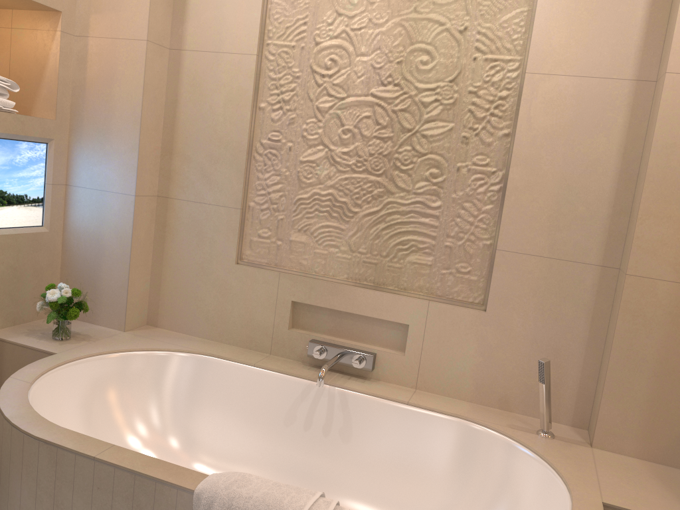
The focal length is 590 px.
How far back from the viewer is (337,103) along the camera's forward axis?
236 cm

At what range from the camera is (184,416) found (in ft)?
7.85

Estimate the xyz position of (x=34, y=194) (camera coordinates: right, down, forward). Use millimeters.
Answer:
(-1292, -254, 2489)

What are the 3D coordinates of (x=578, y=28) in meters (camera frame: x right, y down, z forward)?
(0.82, -0.78, 2.03)

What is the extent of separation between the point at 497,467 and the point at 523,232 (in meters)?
0.83

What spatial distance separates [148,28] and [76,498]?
5.85ft

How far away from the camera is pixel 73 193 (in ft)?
8.55

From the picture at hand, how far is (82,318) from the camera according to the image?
266 cm

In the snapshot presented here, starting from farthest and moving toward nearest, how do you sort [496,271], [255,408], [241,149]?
[241,149]
[255,408]
[496,271]

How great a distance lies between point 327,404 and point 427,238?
749 mm

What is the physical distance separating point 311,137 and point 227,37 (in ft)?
1.84

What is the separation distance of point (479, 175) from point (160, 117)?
1391 millimetres

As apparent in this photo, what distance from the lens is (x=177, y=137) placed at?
2.58 m

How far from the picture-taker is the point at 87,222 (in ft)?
8.52

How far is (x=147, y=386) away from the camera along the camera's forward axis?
7.86 ft

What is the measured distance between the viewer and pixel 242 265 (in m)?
2.55

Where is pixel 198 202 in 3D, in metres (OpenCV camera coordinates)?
(-0.62, -0.23, 2.58)

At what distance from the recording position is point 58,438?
160 centimetres

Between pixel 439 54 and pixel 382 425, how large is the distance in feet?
4.62

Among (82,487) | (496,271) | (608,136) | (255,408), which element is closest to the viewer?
(82,487)

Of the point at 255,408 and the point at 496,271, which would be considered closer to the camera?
the point at 496,271

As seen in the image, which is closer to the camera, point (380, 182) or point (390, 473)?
point (390, 473)
